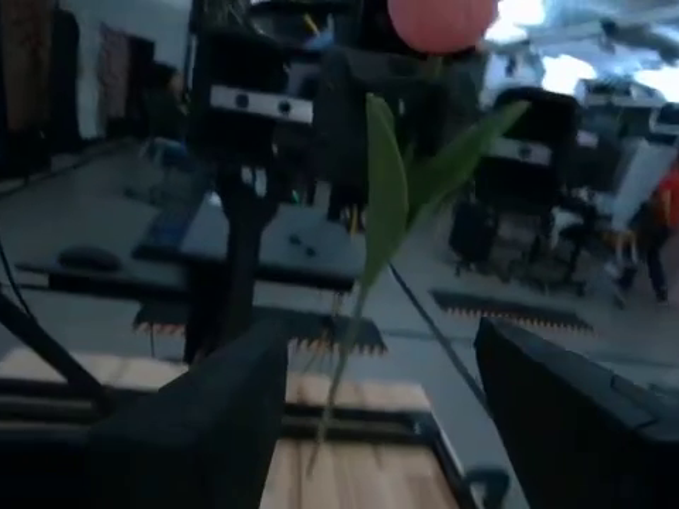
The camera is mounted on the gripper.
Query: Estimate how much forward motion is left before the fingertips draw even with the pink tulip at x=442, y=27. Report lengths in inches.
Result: 6.4 in
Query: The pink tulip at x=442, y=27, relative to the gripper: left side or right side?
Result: Right
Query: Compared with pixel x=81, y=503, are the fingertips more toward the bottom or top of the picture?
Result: Top
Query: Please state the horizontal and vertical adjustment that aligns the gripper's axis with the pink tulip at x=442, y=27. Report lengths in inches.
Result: Right by 1.5 in, up by 3.3 in
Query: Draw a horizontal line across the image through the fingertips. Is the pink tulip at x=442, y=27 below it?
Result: No
